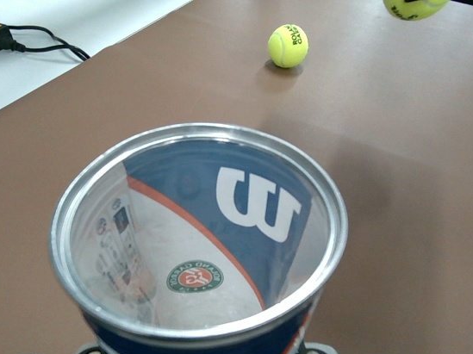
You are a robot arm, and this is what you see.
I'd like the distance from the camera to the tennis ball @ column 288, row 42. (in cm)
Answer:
I'd say 54.0 cm.
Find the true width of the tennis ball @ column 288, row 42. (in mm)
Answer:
Close to 66 mm.
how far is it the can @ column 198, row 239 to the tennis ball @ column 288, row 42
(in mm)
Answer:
About 486 mm, straight-line.
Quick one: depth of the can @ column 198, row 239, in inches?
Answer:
6.4 in.
